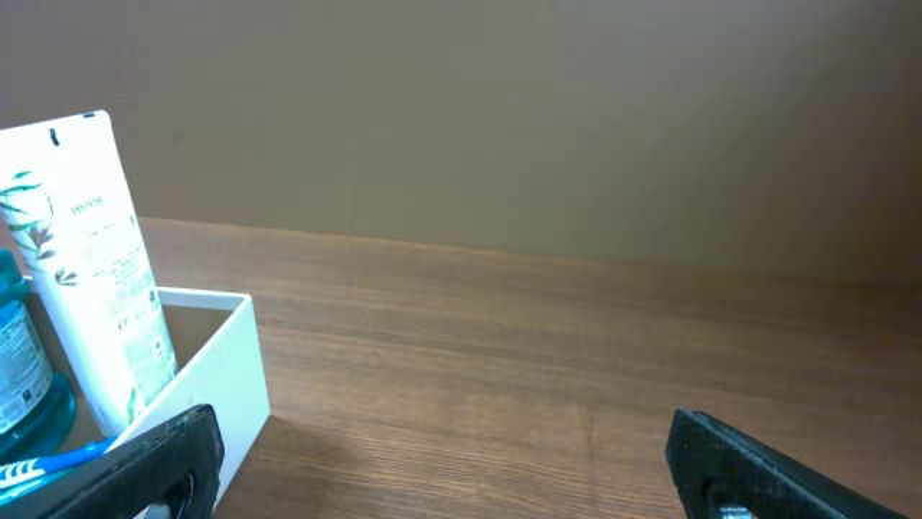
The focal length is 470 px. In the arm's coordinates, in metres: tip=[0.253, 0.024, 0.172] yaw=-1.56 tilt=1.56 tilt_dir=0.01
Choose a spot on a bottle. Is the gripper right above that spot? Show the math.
Bottle: pixel (65, 208)
Where the gripper would land: below the image
Offset right in the image ≈ -0.189 m
Offset up in the image ≈ 0.139 m
Image right, in the arm's axes = (cos(yaw), sin(yaw)) = (cos(-1.56), sin(-1.56)) = (0.011, -1.000)
Image up, in the arm's axes = (-sin(yaw), cos(yaw)) = (1.000, 0.011)
Move = offset right * image right + offset up * image up = -0.189 * (0.011, -1.000) + 0.139 * (1.000, 0.011) = (0.137, 0.191) m
New position = tip + move = (0.253, 0.024) + (0.137, 0.191) = (0.390, 0.215) m
Length of the move = sqrt(0.137^2 + 0.191^2) = 0.235 m
Lined up (within 0.02 m)? 0.235 >= 0.02, so no
